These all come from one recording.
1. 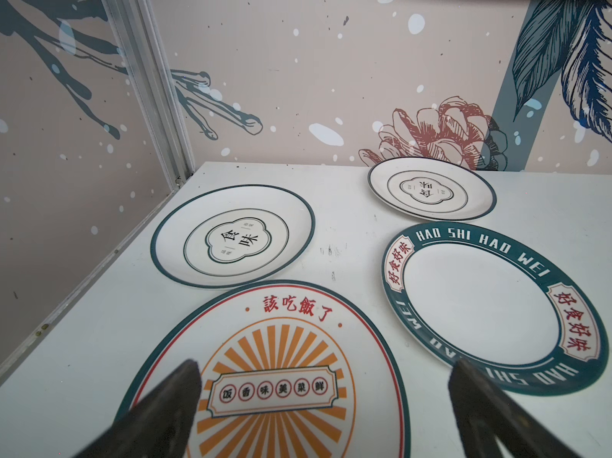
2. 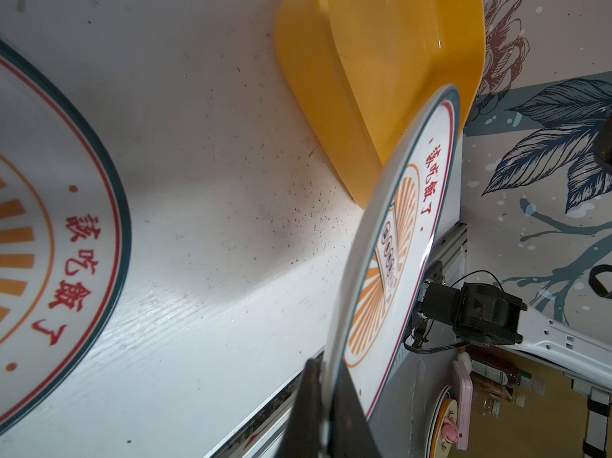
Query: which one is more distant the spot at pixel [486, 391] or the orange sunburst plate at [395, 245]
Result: the spot at pixel [486, 391]
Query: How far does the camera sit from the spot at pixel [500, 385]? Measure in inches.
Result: 27.8 inches
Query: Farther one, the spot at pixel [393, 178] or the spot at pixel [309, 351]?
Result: the spot at pixel [309, 351]
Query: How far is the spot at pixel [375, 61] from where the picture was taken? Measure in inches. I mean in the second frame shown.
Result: 11.9 inches
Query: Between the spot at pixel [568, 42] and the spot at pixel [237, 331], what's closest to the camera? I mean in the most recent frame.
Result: the spot at pixel [237, 331]
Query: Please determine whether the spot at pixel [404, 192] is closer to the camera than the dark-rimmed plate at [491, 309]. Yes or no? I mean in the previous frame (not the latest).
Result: no
